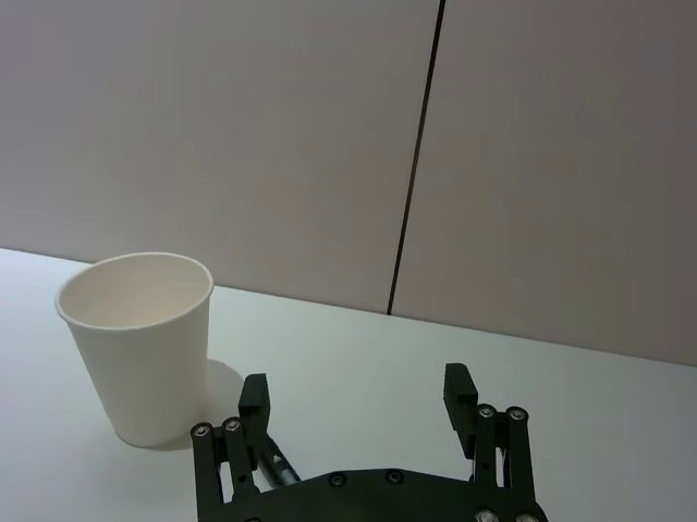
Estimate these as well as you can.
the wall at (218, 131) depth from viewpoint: 39 cm
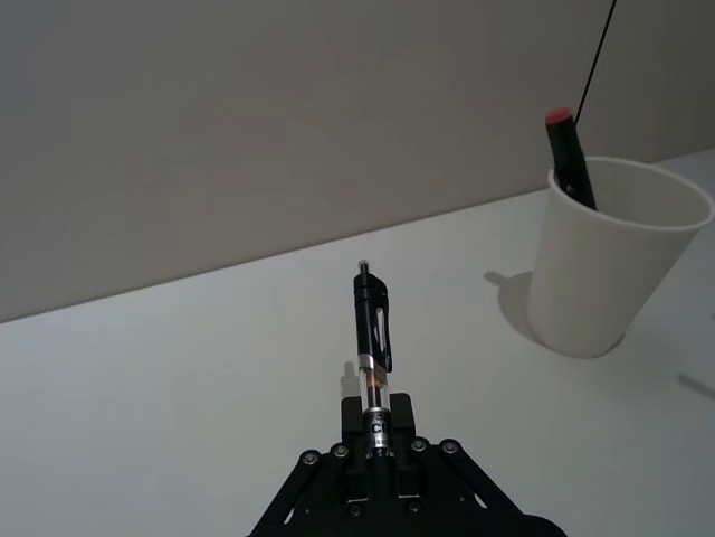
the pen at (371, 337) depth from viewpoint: 17 cm
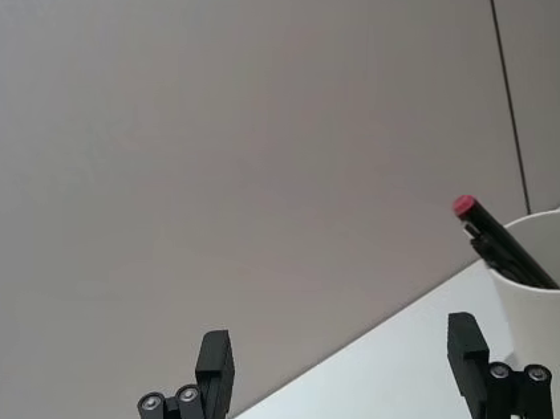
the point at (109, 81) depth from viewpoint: 33 cm
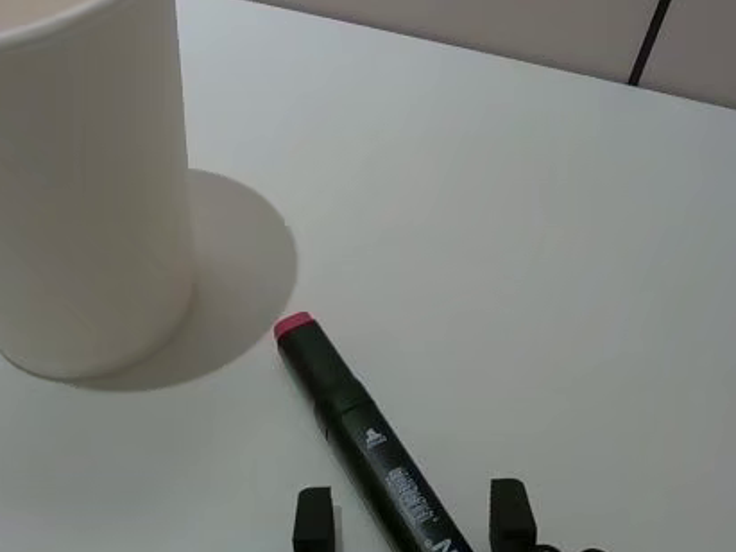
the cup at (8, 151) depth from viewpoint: 13 cm
